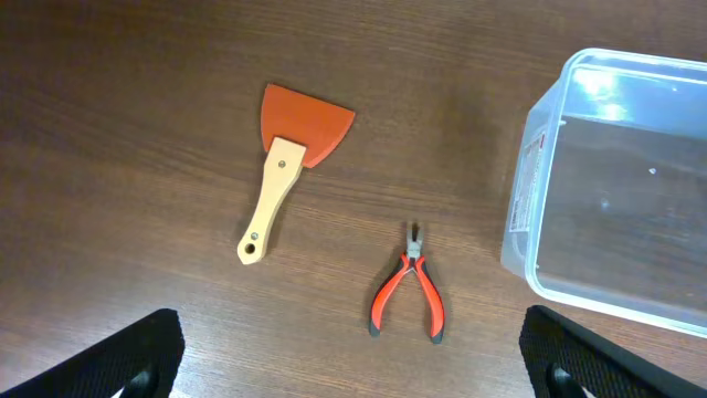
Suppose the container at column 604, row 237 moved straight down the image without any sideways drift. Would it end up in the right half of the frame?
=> yes
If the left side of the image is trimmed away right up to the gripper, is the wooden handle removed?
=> yes
